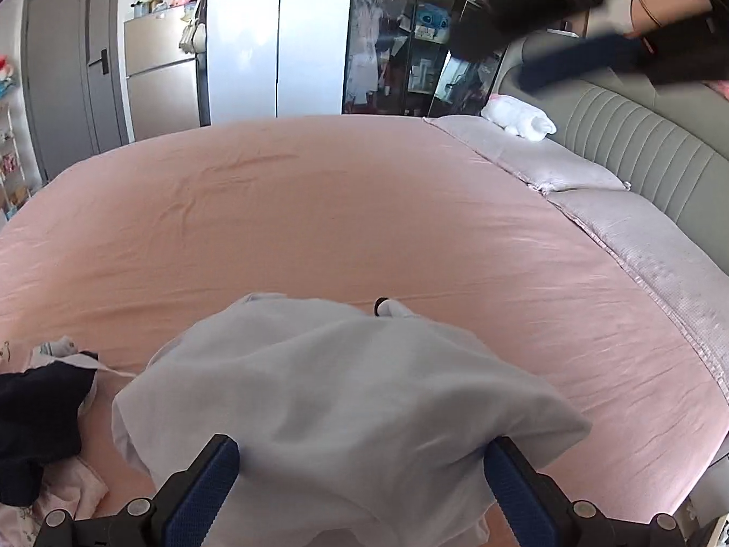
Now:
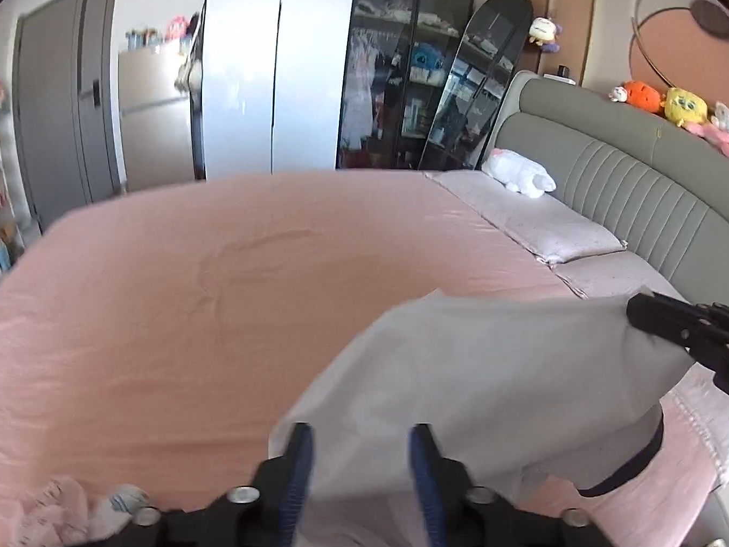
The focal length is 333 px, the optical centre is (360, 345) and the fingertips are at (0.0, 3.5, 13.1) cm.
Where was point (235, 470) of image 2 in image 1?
[162, 328]
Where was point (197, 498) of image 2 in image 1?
[122, 353]
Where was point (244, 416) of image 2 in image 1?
[186, 286]
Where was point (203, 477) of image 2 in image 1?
[133, 336]
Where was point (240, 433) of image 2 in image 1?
[176, 298]
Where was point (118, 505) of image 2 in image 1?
[45, 349]
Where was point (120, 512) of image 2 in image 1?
[46, 355]
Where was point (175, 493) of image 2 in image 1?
[105, 350]
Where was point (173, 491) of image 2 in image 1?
[104, 349]
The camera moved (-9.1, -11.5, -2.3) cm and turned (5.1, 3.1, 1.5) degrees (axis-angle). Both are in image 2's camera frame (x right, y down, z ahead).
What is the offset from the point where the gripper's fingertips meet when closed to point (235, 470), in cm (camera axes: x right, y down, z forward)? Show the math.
Same point in image 1: (162, 328)
Lens distortion: too large to triangulate
Depth by eye ≈ 31.0 cm
Right of the camera ≈ -13.0 cm
Down from the camera ≈ 12.9 cm
Offset = (right, down, depth) − fingertips = (-13.0, 12.9, 31.0) − (0.0, 3.5, 13.1) = (-13.0, 9.4, 17.9) cm
Would closing now pinch that exact spot? no
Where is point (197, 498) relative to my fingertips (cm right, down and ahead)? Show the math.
Same point in image 1: (122, 353)
Lens distortion: too large to triangulate
Depth by eye ≈ 27.9 cm
Right of the camera ≈ -16.4 cm
Down from the camera ≈ 15.3 cm
Offset = (right, down, depth) − fingertips = (-16.4, 15.3, 27.9) − (0.0, 3.5, 13.1) = (-16.4, 11.8, 14.8) cm
Would closing now pinch that exact spot? no
